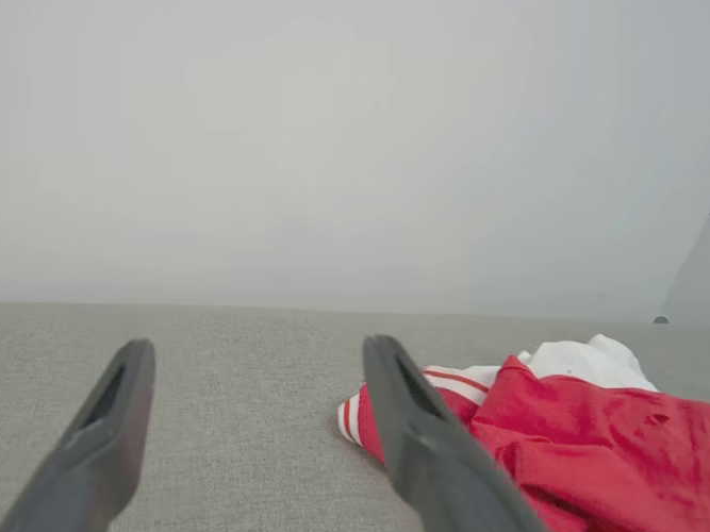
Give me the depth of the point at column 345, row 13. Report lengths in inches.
22.1 inches
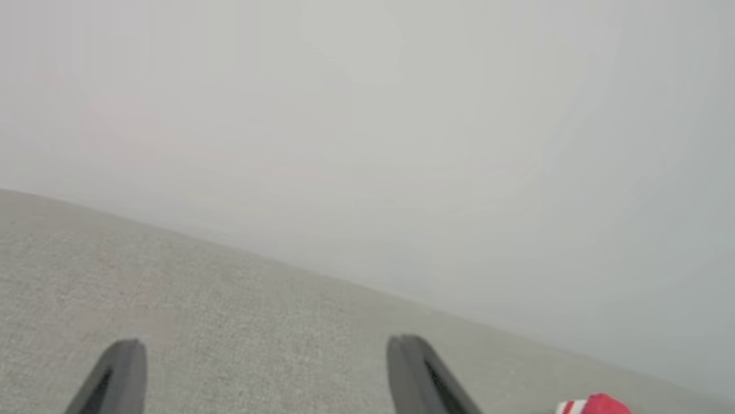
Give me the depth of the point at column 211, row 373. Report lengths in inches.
12.1 inches
